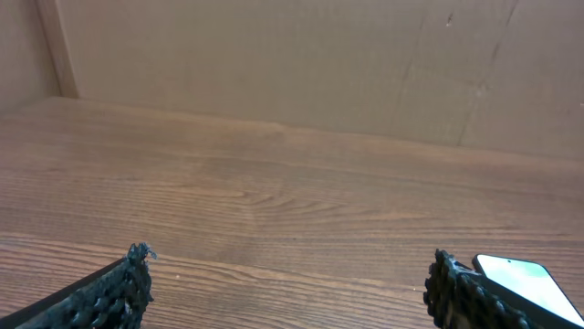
Shift needed to aim at the phone, excluding any forward motion? A rough figure will do.
=> 246 millimetres right and 172 millimetres down in the gripper frame.
How far does the hand need to go straight ahead to be even with the phone? A rough figure will do.
=> 160 millimetres forward.
